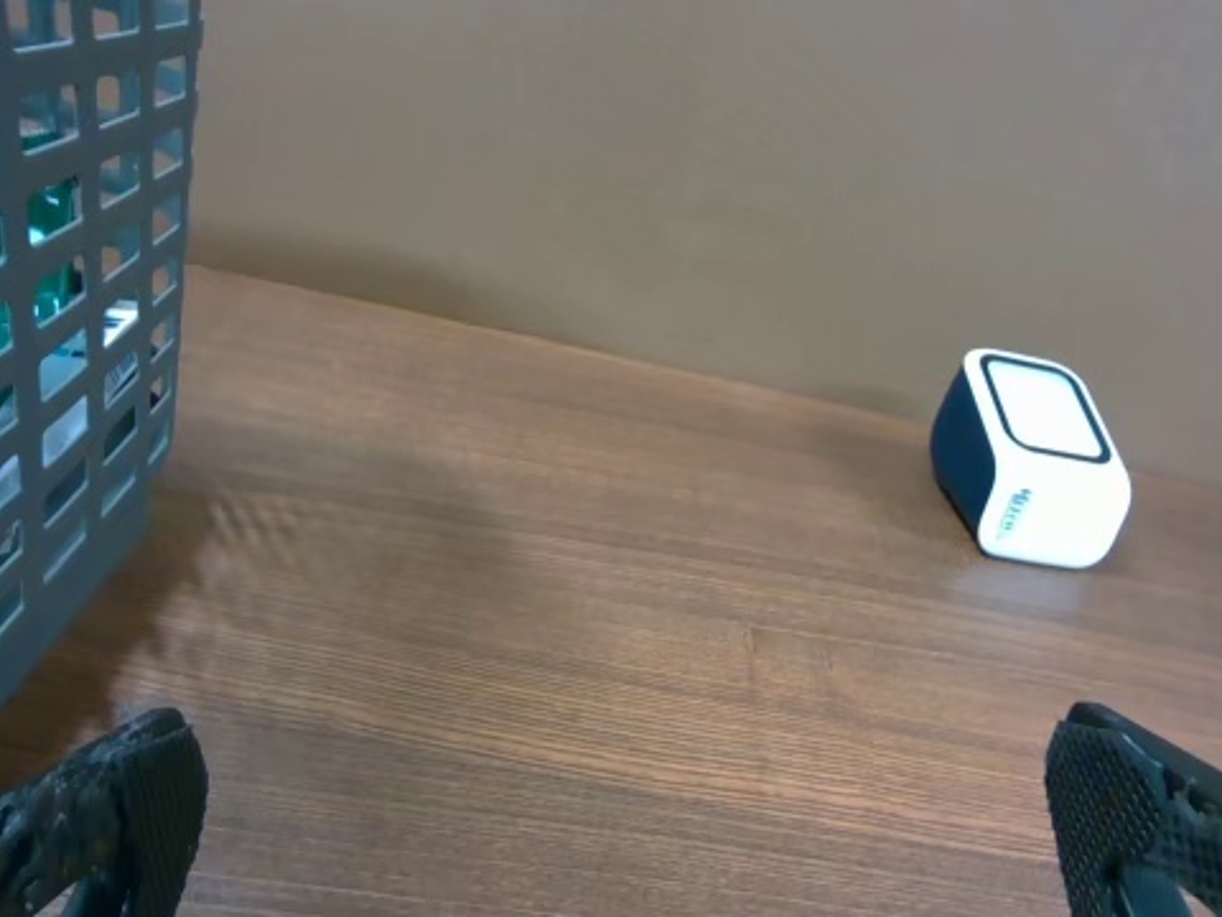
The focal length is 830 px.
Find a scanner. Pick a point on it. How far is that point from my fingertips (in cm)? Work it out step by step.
Where the fingertips would meet: pixel (622, 752), depth ≈ 9.5 cm
Scanner: pixel (1032, 459), depth ≈ 47.5 cm
Forward = object depth - fingertip depth = 47.5 - 9.5 = 38.0 cm
Right of the fingertips ≈ 23.3 cm
Down from the fingertips ≈ -3.4 cm
Straight-line distance = sqrt(forward^2 + right^2 + down^2) = sqrt(38.0^2 + 23.3^2 + (-3.4)^2) = 44.7 cm
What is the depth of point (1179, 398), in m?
0.631
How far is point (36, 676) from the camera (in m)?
0.286
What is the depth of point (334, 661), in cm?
32.1
